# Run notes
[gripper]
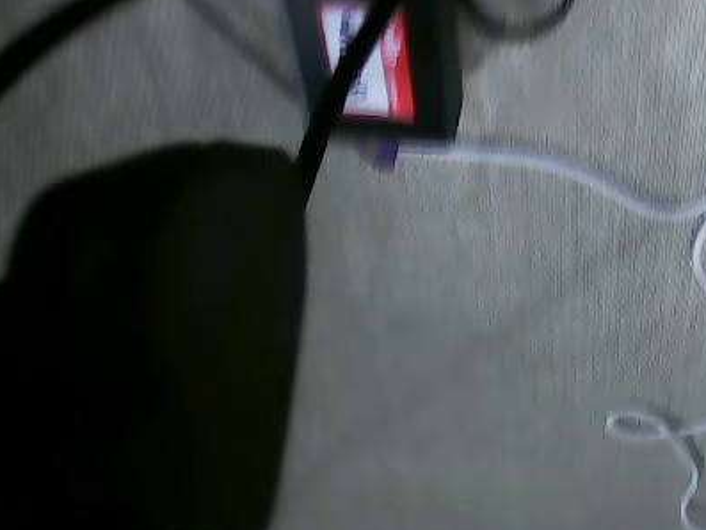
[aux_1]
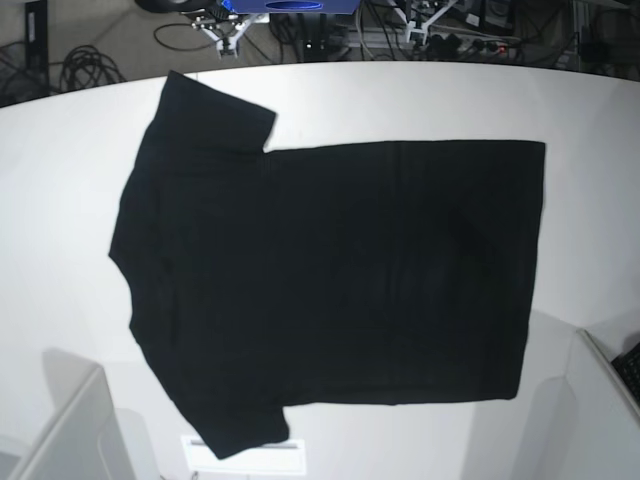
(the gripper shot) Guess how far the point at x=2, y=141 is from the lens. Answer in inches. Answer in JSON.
{"result_in": 31.8}

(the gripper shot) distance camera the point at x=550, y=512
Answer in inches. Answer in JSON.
{"result_in": 41.9}

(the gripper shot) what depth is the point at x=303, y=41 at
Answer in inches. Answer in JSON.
{"result_in": 23.5}

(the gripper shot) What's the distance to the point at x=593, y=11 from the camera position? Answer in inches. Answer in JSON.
{"result_in": 24.4}

